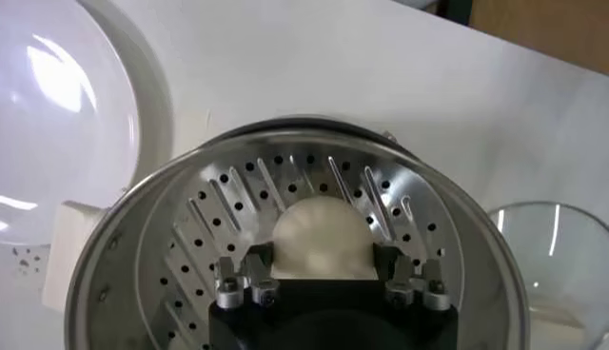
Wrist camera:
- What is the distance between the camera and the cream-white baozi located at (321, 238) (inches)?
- Roughly 9.0 in from the viewpoint.
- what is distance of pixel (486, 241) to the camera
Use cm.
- It's roughly 18.6 cm from the lens.
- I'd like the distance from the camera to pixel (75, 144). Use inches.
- Maybe 14.8 in.
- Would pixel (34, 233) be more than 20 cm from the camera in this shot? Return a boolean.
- true
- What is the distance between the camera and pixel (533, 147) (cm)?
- Somewhere near 39.2 cm.
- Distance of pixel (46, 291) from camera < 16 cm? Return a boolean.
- false
